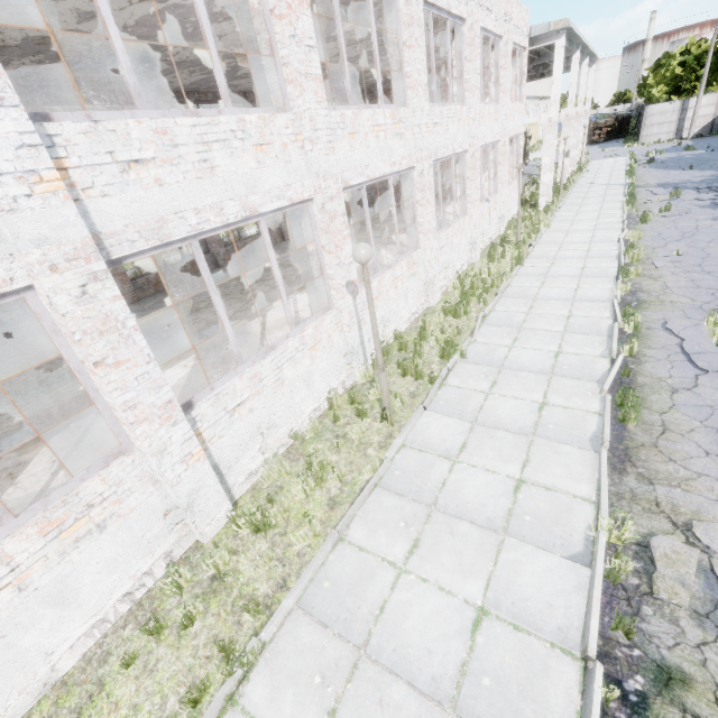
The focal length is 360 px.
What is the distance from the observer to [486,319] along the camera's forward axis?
1021cm

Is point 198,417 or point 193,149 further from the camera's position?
point 198,417

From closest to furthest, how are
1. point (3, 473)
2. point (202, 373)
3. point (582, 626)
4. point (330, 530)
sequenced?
point (582, 626) < point (330, 530) < point (3, 473) < point (202, 373)

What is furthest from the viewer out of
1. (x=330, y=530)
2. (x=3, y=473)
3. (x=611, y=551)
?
(x=3, y=473)

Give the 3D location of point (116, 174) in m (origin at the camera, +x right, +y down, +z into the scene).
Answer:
(-2.67, -2.03, 3.95)

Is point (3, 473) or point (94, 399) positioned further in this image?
point (3, 473)

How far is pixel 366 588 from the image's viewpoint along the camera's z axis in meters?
4.48

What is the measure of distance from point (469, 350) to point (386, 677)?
6.73 metres

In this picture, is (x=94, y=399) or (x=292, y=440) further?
(x=292, y=440)

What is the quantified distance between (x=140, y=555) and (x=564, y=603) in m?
5.25

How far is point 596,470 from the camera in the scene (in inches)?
211

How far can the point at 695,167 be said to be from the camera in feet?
78.2

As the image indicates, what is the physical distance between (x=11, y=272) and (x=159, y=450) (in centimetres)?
244

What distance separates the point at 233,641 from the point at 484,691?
109 inches

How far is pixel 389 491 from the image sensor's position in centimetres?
567

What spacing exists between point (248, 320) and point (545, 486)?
8.02 m

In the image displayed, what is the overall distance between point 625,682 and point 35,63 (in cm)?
1580

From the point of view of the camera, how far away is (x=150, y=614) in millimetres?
4652

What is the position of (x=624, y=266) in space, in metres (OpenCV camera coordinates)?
(8.70, -3.04, 11.77)

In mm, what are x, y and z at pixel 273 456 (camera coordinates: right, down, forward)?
(-1460, 1650, 6105)

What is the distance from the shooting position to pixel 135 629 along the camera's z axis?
4520 mm

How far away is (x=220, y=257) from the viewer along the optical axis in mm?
16438

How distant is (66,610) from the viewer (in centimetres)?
415
